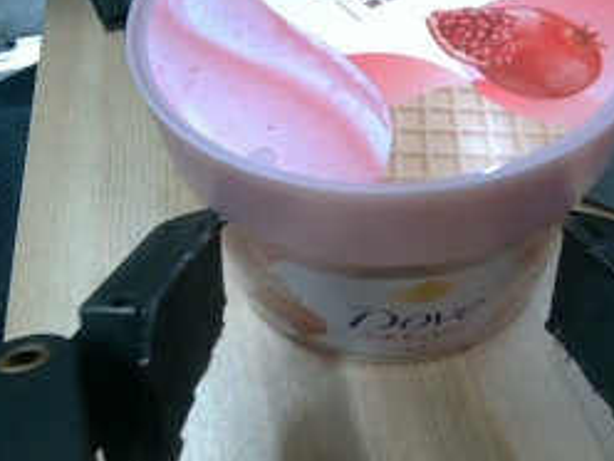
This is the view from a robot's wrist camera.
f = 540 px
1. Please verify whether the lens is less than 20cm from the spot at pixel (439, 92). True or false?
true
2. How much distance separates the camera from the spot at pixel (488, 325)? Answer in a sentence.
Its depth is about 12.1cm.
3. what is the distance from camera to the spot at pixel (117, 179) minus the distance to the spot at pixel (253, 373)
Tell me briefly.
About 4.0cm further away.
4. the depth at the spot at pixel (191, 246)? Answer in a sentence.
The spot at pixel (191, 246) sits about 8.1cm away.
